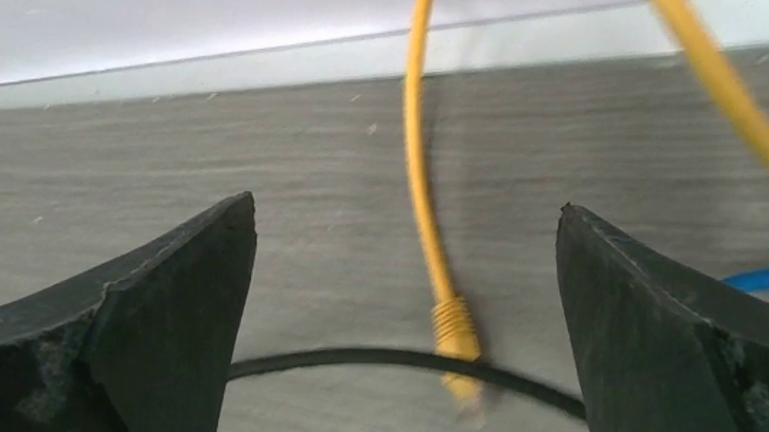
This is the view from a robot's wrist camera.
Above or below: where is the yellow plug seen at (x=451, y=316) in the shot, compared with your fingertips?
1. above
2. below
2.
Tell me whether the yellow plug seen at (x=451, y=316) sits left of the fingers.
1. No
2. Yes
1.
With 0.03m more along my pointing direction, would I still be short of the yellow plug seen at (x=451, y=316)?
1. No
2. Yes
1.
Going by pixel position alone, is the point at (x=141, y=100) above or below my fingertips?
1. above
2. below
1.
